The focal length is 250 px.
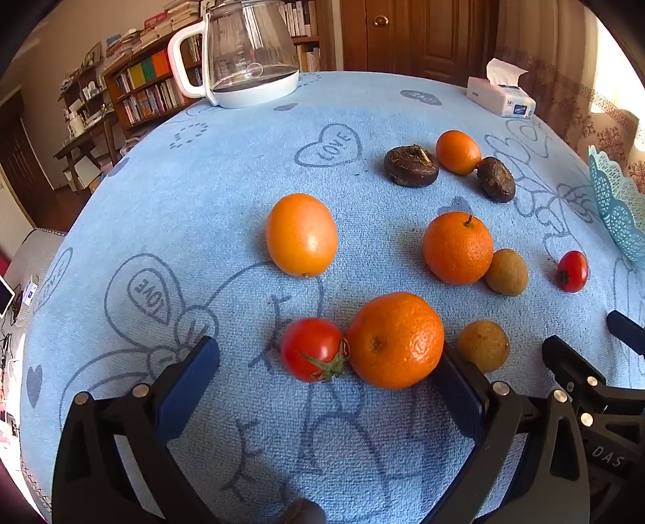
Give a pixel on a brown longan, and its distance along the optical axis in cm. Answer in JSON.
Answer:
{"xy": [483, 345], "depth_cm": 8.5}

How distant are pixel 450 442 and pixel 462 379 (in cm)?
3.5

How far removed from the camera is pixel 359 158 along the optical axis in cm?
19.4

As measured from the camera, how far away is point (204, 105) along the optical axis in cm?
32.7

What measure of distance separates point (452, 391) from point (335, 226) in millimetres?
92

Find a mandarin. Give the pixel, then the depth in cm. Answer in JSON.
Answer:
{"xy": [394, 340], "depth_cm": 8.0}

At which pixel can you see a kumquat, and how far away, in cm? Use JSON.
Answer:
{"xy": [302, 235], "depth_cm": 11.1}

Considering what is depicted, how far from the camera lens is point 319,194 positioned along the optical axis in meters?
0.167

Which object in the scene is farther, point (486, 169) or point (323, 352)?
point (486, 169)

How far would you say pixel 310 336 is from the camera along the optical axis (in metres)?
0.089

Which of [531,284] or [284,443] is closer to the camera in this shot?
[284,443]

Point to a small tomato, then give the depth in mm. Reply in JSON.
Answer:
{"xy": [312, 349], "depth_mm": 86}

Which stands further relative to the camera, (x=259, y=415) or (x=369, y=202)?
(x=369, y=202)

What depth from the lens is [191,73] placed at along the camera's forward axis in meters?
0.967

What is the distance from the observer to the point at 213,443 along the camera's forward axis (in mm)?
80

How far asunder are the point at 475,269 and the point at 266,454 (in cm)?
12.6

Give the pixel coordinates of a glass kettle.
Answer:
(245, 52)

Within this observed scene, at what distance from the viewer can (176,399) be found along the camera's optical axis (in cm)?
6.6

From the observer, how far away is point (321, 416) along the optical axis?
88 millimetres

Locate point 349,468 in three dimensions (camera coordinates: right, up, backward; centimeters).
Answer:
(1.2, -8.1, -7.4)

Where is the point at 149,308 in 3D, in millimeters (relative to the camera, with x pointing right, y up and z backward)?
(-101, -25, -120)

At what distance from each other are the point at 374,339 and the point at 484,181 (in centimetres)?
15.7
